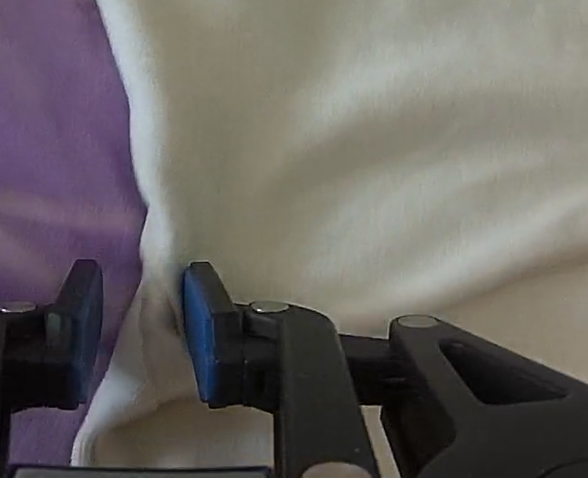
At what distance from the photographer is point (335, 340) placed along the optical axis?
10.0cm

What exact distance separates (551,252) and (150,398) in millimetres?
117

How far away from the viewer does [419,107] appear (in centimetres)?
19.0

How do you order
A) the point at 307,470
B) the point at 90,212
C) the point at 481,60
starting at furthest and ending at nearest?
the point at 481,60 → the point at 90,212 → the point at 307,470

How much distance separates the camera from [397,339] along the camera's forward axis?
101mm

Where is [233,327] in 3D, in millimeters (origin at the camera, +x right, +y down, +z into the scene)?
(-9, 14, 109)

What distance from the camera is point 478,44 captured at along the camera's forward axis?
20.6cm

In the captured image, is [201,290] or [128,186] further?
[128,186]

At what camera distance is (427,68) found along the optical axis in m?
0.196

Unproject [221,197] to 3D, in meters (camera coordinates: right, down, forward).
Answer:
(-0.018, -0.010, 0.165)

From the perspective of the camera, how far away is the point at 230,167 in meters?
0.167

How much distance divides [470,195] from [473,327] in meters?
0.036

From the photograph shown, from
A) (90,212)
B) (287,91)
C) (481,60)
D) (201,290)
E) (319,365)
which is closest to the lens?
(319,365)

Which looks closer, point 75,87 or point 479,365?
point 479,365

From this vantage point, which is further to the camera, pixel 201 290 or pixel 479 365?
pixel 201 290

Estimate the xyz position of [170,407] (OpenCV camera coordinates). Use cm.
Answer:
(-2.6, 3.8, 14.8)

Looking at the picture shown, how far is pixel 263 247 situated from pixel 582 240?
0.319 ft

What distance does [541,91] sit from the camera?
0.207m

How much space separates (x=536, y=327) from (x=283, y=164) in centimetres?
8.4

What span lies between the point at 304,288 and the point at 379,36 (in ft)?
0.262

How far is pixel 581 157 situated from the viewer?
0.200 metres

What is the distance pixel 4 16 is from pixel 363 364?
129 mm

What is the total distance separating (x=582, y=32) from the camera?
0.228 m
